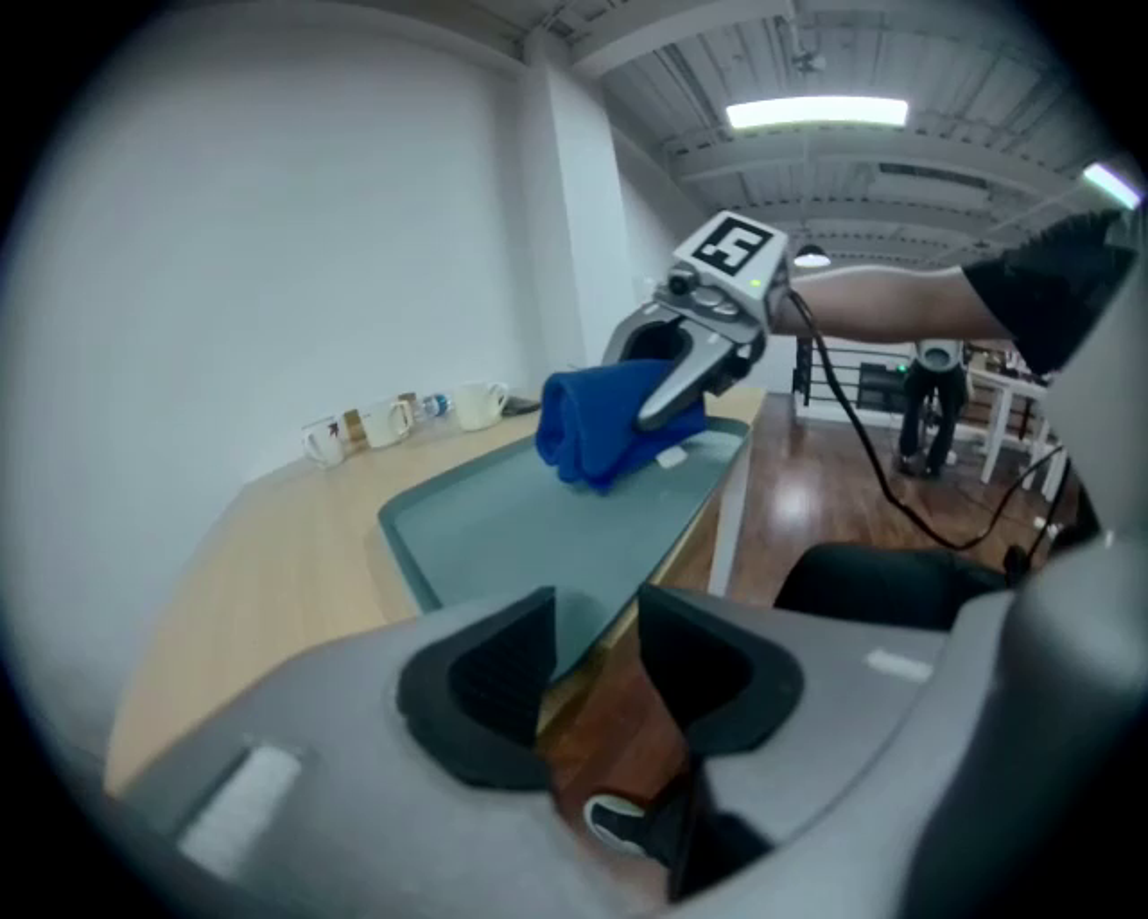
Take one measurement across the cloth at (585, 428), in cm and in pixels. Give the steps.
True size ≈ 10.8 cm
Opposite edges: (542, 456), (660, 381)
Size in pixels = √((660 - 542)² + (456 - 381)²) = 140 px
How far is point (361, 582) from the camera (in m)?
0.144
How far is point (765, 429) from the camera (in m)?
2.022
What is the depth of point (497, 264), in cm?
99.8
